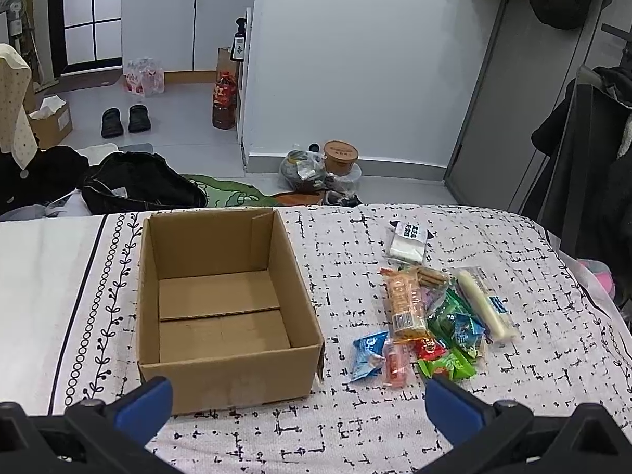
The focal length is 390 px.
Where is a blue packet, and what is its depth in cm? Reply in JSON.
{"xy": [369, 359], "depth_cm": 40.4}
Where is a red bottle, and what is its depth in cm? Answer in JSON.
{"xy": [224, 101], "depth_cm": 167.4}
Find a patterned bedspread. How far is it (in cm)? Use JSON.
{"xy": [571, 357], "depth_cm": 42.4}
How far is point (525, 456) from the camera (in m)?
0.08
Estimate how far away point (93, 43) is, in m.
2.27
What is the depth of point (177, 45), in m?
2.07
